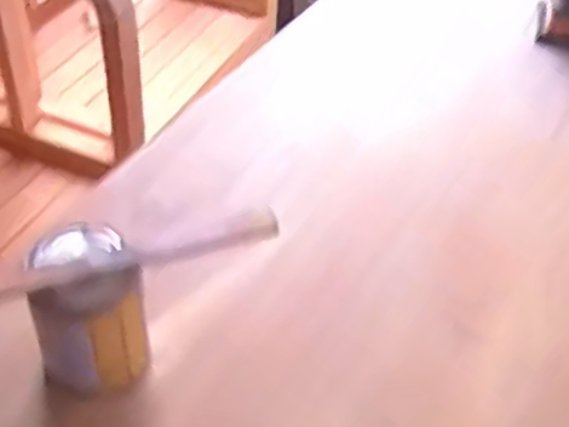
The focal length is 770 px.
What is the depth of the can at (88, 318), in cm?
71.6
